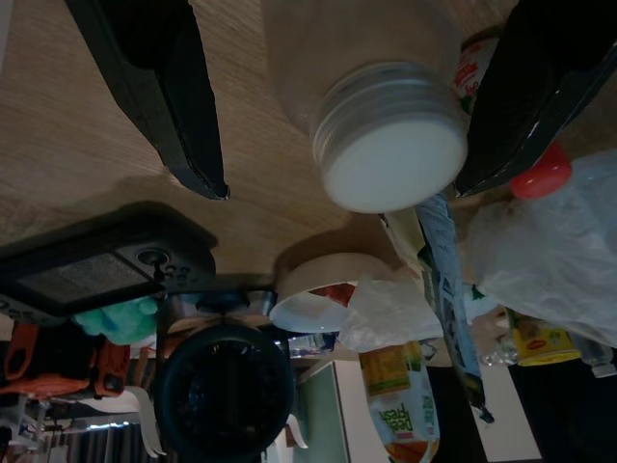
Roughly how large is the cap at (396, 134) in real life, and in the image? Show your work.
Physical size ~ 3.1 cm
Opposite edges: (315, 162), (457, 114)
Size in the image = sqrt((457 - 315)**2 + (162 - 114)**2) = 150 px
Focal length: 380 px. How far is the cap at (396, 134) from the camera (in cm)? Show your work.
Depth = focal length * physical size / size in the image = 380 * 3.1 / 150 = 7.9 cm
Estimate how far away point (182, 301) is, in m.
0.440
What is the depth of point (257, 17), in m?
0.175
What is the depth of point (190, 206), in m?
0.300
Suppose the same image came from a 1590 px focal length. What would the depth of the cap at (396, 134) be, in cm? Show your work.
Depth = focal length * physical size / size in the image = 1590 * 3.1 / 150 = 32.9 cm
